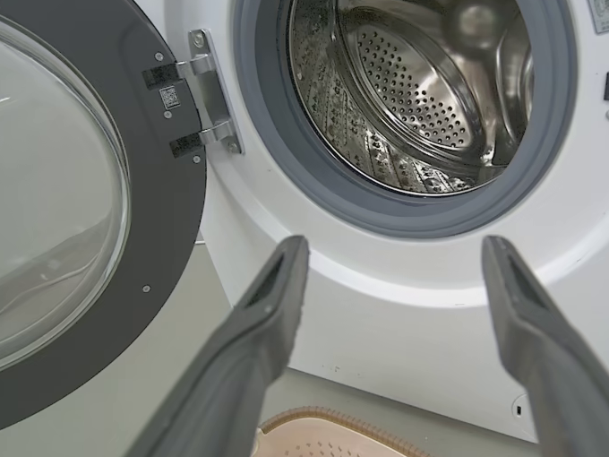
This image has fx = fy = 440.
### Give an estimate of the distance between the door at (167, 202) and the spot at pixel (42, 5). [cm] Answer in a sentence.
The segment joining the door at (167, 202) and the spot at pixel (42, 5) has a length of 20 centimetres.

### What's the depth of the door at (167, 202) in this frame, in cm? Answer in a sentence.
The range from the camera to the door at (167, 202) is 51 centimetres.

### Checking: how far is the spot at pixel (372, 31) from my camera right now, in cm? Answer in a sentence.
From where the picture was taken, the spot at pixel (372, 31) is about 77 centimetres away.

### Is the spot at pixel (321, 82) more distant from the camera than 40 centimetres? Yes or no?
Yes.

